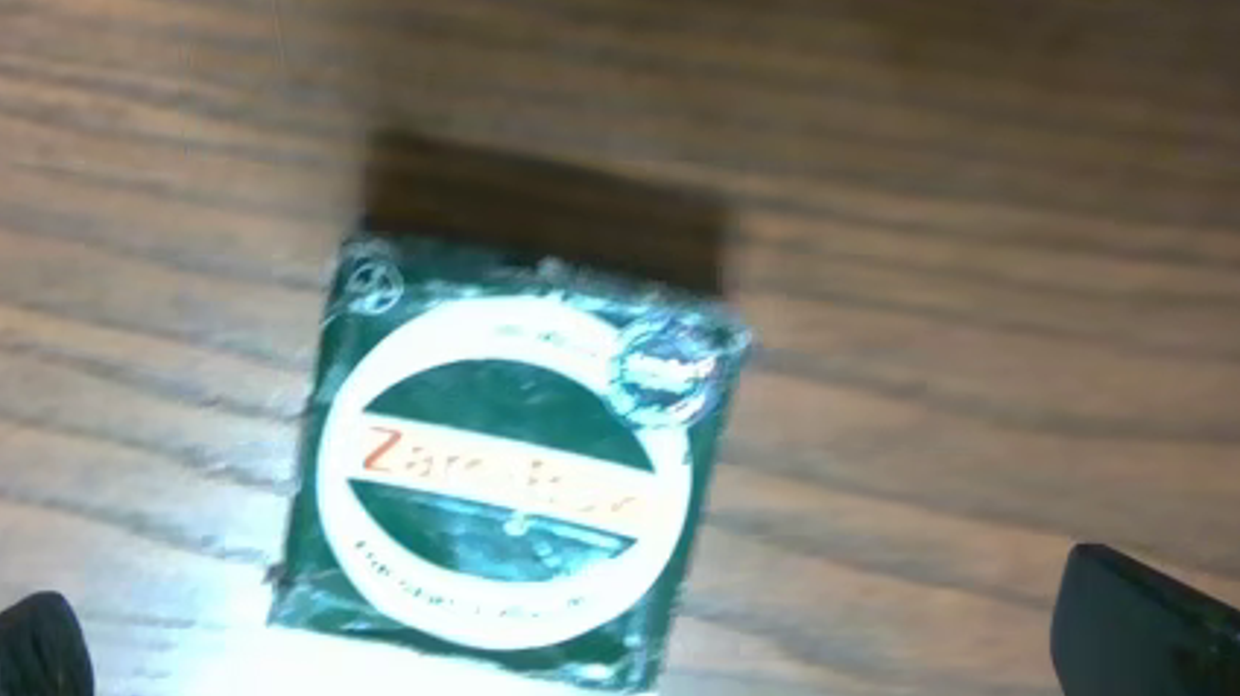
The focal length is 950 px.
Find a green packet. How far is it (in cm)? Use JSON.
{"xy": [516, 413], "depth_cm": 14.0}
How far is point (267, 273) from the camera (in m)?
0.16
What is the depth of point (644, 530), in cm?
14.3
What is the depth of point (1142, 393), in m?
0.17
